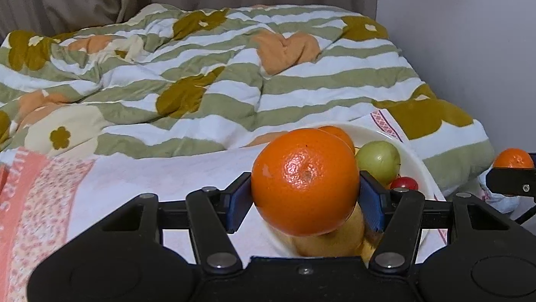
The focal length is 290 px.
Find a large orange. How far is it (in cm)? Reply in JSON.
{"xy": [304, 180], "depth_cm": 12.4}
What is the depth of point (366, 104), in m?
0.669
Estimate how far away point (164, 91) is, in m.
0.711
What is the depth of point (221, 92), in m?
0.672
